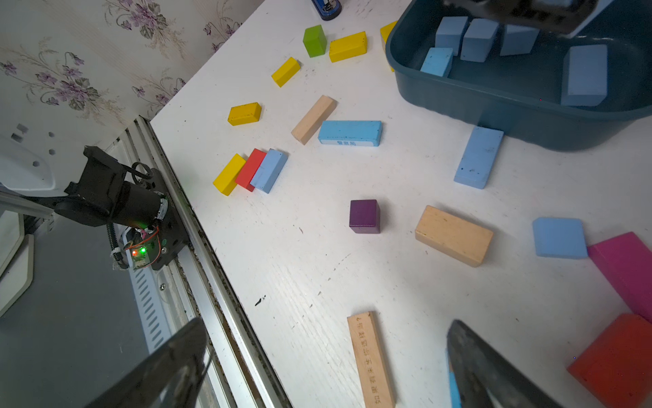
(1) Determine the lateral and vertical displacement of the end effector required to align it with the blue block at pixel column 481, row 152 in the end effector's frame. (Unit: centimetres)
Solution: 16.1 right and 2.4 up
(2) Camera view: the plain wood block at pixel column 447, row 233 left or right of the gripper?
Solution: right
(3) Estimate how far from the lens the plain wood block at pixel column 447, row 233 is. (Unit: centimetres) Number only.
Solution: 21.3
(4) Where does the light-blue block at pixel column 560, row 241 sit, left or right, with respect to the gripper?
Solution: right
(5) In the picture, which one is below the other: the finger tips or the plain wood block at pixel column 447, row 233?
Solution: the finger tips
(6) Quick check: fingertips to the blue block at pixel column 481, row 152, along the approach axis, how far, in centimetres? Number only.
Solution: 17.8
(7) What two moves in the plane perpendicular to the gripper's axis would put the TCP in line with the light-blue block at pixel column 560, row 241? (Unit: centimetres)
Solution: 19.8 right and 2.7 down
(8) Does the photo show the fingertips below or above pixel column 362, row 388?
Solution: above
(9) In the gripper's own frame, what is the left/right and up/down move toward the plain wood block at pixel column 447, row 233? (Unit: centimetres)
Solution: 11.0 right and 3.1 down
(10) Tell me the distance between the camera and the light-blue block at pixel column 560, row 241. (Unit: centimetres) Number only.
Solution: 19.5
